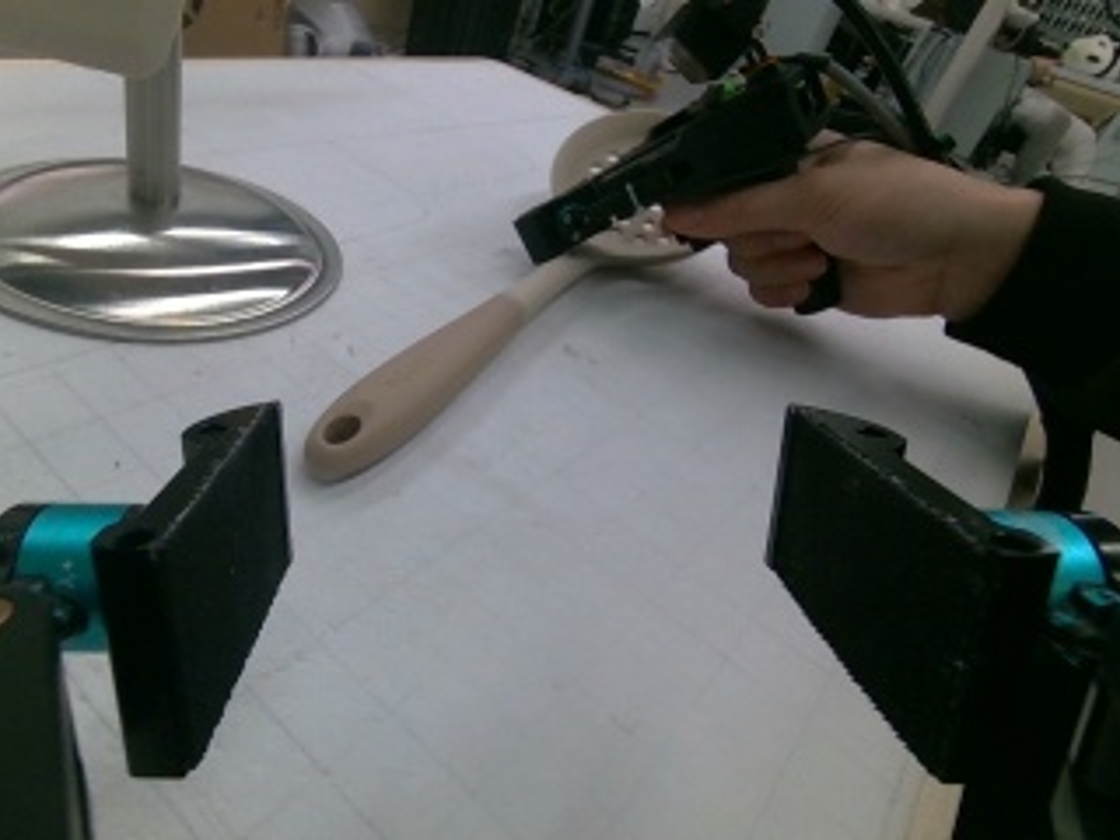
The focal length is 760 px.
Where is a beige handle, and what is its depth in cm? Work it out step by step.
Position in the image: (404, 393)
Opposite edges: (427, 337), (465, 383)
Apparent size = sqrt((465 - 427)^2 + (383 - 337)^2) = 60 px
True size ≈ 2.0 cm
Distance from the camera = focal length * true size / apparent size = 760 * 2.0 / 60 = 25.3 cm
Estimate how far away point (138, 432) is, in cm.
21.4
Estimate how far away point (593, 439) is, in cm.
26.5
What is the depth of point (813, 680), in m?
0.202
